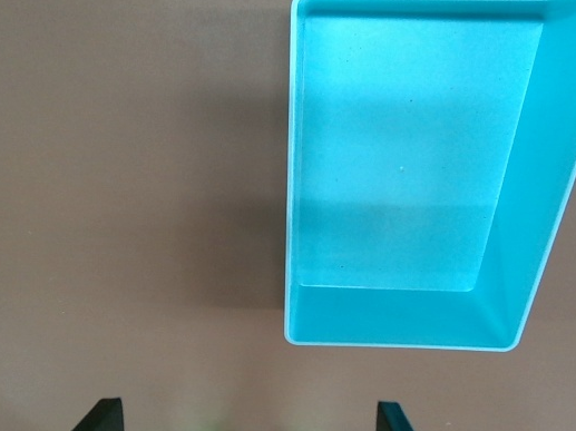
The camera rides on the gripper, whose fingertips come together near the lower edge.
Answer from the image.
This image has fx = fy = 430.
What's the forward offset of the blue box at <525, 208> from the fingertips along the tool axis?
26.7 cm
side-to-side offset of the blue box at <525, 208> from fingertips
right 25.3 cm
